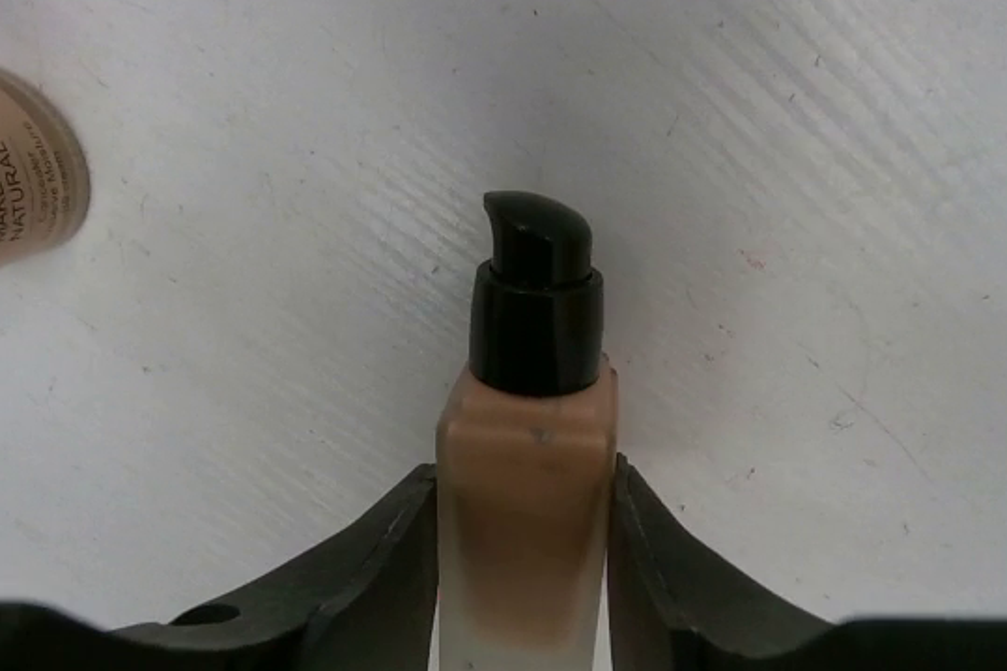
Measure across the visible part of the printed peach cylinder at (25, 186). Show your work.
Actual span: about 3.2 cm
Edges: (25, 83), (25, 256)
Span in the image = 256 - 83 = 173 px
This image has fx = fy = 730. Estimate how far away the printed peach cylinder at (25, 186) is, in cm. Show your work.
Distance = focal length * actual span / span in the image = 730 * 3.2 / 173 = 13.5 cm
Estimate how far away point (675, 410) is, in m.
0.155
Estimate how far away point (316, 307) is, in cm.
15.2
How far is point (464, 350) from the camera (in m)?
0.153
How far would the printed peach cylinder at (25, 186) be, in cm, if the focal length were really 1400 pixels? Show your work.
Distance = focal length * actual span / span in the image = 1400 * 3.2 / 173 = 25.9 cm
